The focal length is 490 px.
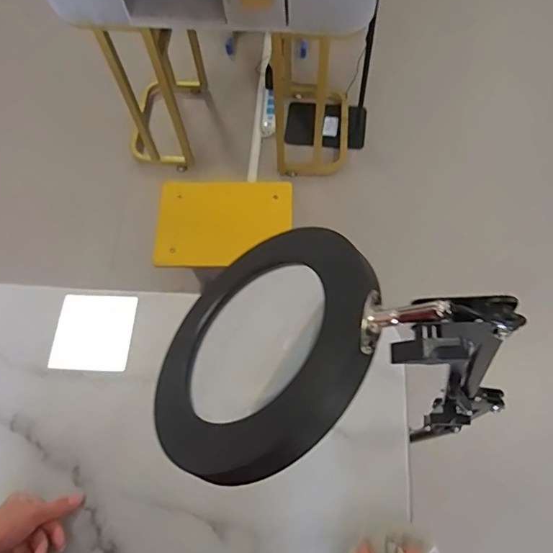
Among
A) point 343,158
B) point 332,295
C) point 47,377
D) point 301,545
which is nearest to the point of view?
point 332,295

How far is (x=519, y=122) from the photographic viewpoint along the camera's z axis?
2010 millimetres

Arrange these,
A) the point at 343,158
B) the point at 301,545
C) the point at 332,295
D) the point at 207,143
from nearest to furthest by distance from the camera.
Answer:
the point at 332,295 → the point at 301,545 → the point at 343,158 → the point at 207,143

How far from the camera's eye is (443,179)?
82.00 inches

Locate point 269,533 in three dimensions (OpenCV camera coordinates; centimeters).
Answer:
(-0.8, 31.4, 60.2)

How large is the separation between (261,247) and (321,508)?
0.415 m

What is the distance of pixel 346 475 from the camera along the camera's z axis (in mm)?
619

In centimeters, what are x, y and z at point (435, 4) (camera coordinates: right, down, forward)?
(60.5, -102.9, 181.0)

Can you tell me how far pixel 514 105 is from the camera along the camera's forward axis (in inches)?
78.37

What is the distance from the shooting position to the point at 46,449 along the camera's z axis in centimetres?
65.7

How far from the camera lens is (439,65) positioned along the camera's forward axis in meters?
1.924

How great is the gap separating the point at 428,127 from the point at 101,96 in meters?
1.283

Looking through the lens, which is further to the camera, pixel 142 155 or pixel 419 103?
pixel 419 103

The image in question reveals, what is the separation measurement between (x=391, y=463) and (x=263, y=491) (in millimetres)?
167

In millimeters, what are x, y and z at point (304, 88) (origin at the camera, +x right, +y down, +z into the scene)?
(106, -710, 1827)

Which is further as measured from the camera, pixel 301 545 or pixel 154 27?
pixel 154 27

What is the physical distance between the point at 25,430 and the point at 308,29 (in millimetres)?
1024

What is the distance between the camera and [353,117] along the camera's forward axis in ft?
5.706

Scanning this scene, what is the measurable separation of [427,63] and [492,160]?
51.9 centimetres

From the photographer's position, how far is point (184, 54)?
6.679 feet

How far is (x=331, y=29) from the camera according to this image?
3.761 feet

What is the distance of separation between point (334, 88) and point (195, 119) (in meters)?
0.574

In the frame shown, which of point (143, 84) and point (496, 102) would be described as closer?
point (143, 84)
